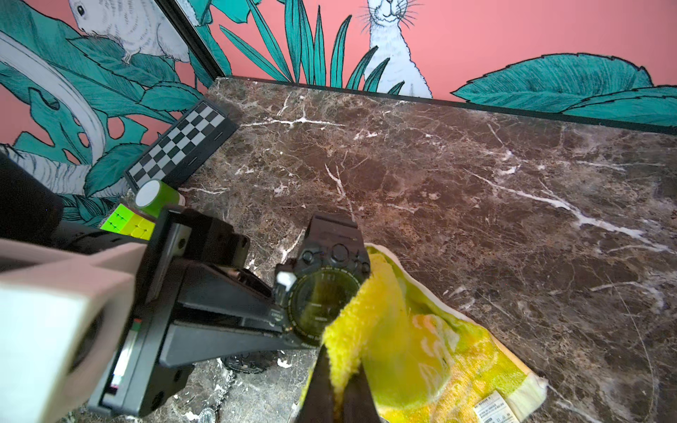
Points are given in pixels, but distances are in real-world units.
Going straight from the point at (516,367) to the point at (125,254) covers 335 mm.
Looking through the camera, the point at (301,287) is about 122 mm away.
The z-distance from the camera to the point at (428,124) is 408 mm.
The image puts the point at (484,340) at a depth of 253 mm.
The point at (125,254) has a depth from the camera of 102 mm.
